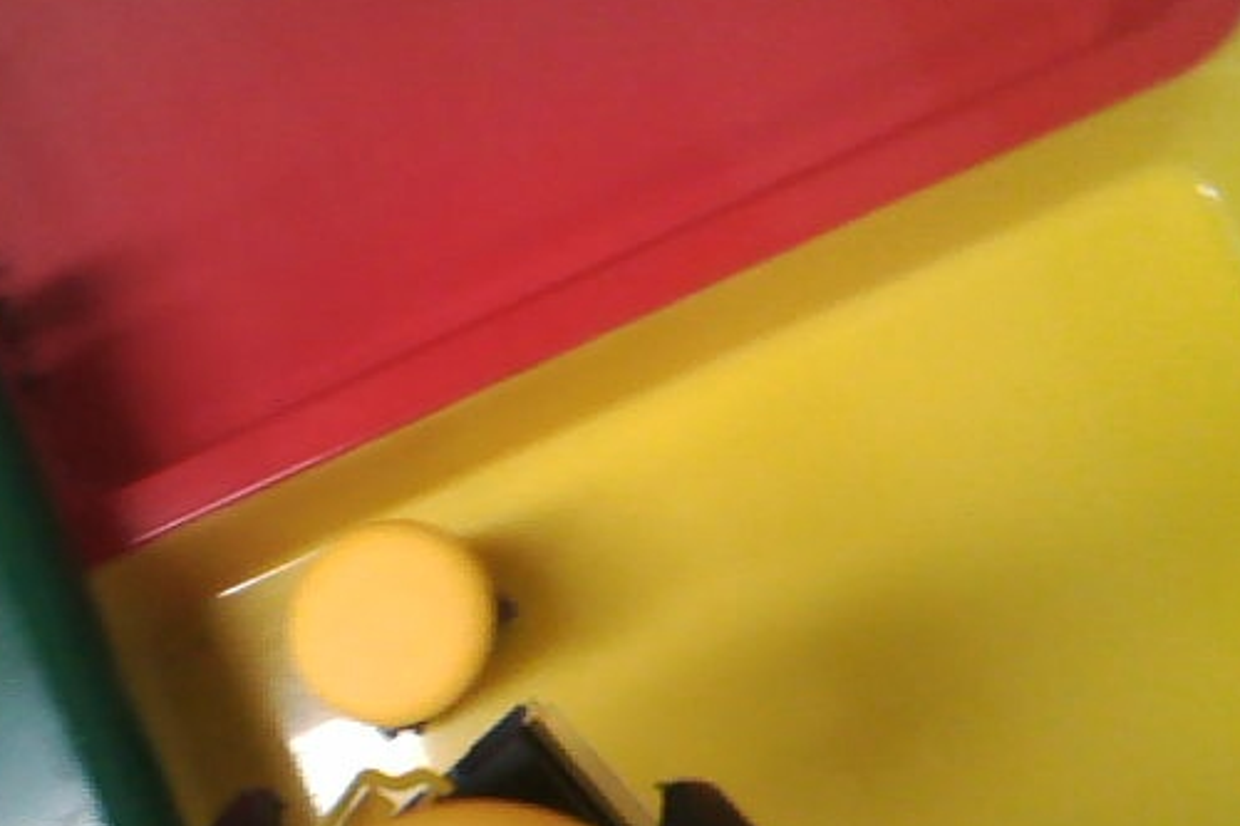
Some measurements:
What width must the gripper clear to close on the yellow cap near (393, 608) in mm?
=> The yellow cap near (393, 608) is approximately 38mm in width.
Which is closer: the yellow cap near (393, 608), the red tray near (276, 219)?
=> The nearer to the camera, of the yellow cap near (393, 608) and the red tray near (276, 219), is the yellow cap.
